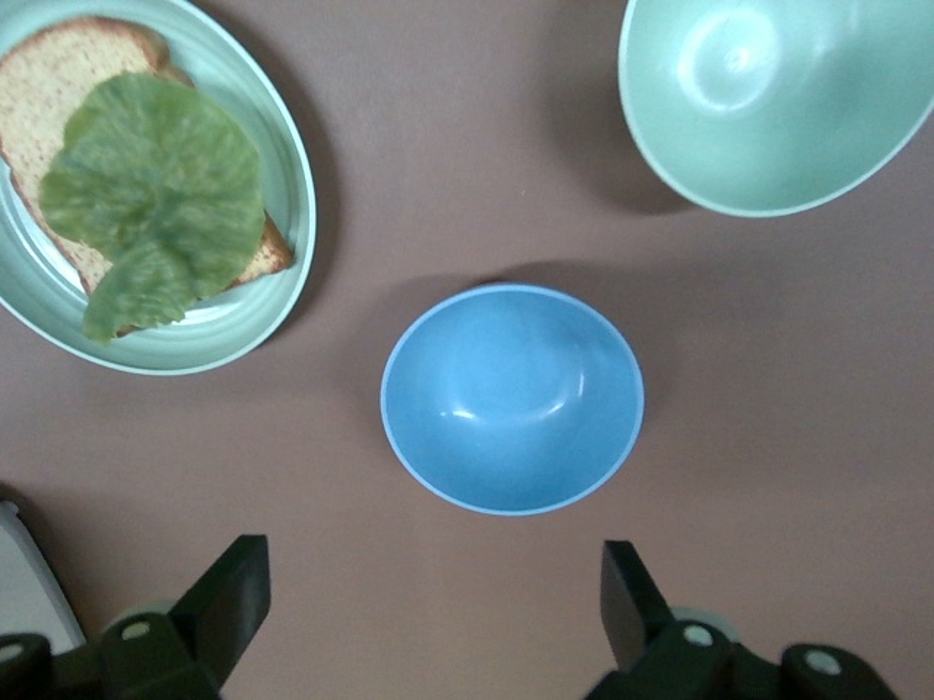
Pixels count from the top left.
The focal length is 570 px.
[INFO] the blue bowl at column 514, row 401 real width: 13.6 centimetres
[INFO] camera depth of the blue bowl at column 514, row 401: 34.4 centimetres
